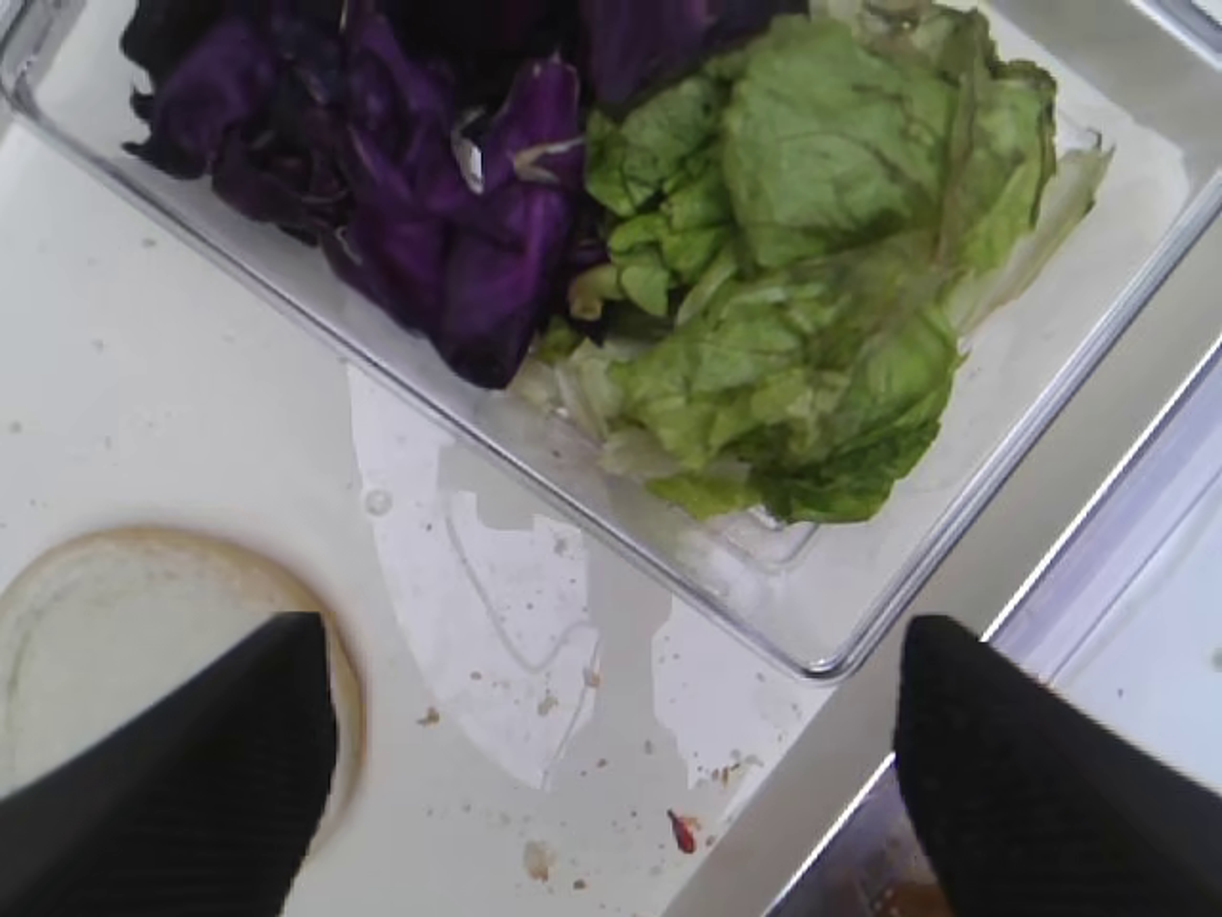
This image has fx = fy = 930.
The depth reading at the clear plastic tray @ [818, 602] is 22.4 centimetres.
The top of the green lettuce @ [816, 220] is 4.6 centimetres above the counter.
